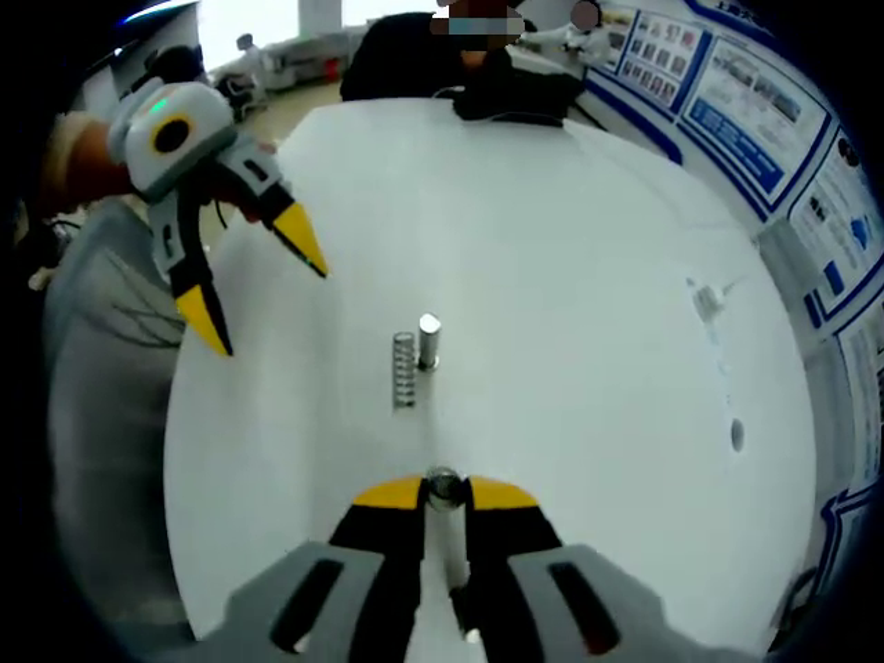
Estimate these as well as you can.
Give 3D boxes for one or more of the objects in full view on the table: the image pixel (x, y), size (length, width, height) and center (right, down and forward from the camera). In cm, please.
- silver metal cylinder: [430, 328]; [1.3, 1.1, 5.8]; [-0.9, 1.1, 18.0] cm

